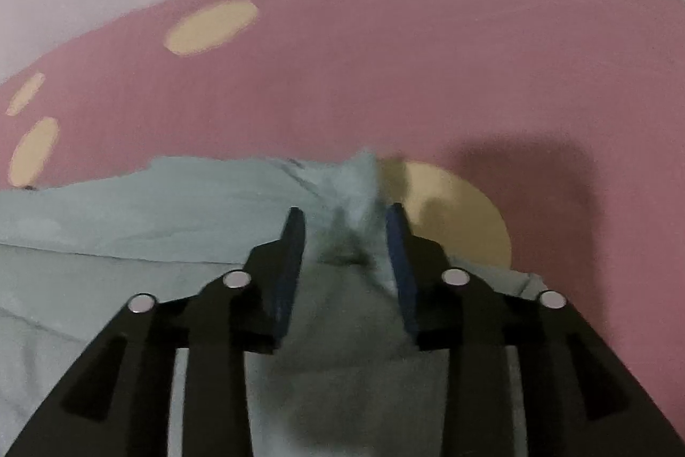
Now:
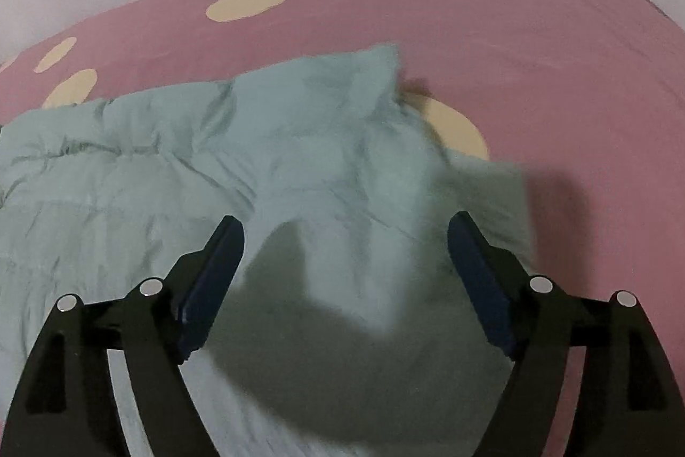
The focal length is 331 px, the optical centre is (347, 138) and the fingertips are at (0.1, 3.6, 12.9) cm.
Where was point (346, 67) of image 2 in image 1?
[325, 182]
